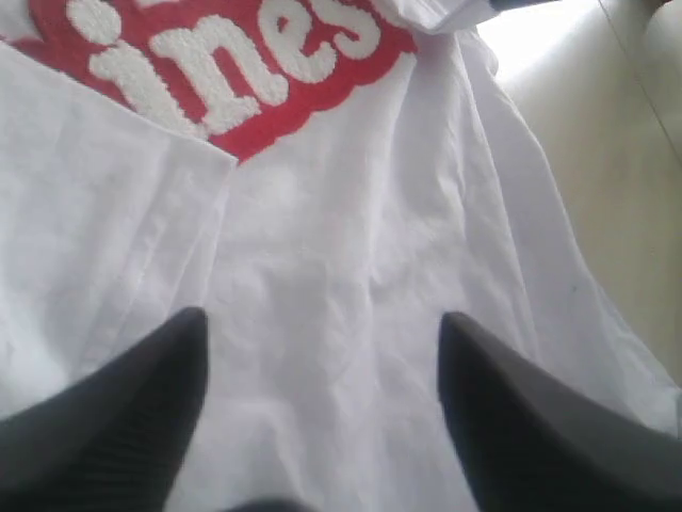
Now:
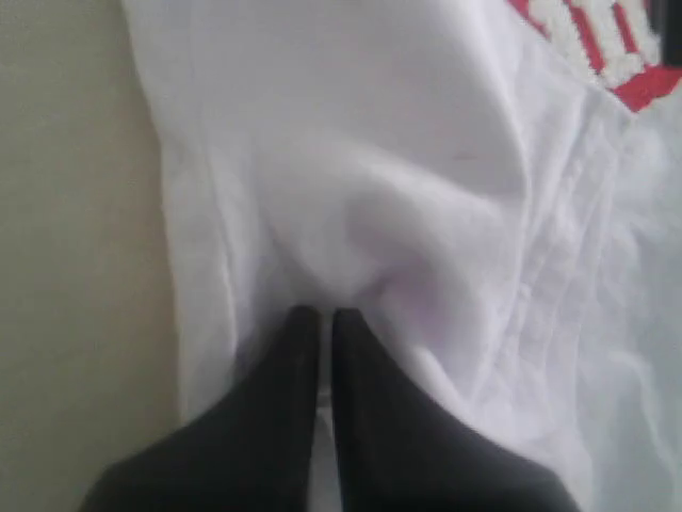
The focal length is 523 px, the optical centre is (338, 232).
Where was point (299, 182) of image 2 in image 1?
out of view
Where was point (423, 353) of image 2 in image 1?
out of view
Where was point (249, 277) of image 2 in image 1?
out of view
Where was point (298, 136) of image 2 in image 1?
out of view
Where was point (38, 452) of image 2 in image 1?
out of view
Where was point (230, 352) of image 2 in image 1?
out of view
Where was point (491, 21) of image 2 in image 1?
[16, 92]
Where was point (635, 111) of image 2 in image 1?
[242, 155]
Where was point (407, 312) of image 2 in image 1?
out of view
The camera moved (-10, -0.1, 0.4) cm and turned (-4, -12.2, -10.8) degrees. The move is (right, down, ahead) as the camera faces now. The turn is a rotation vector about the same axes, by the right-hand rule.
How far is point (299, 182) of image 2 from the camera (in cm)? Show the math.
Same point in image 1: out of view, so can't triangulate
Depth by eye ≈ 13.1 cm
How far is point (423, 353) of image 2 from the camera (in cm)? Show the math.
Same point in image 1: out of view, so can't triangulate
Depth by eye ≈ 14.3 cm
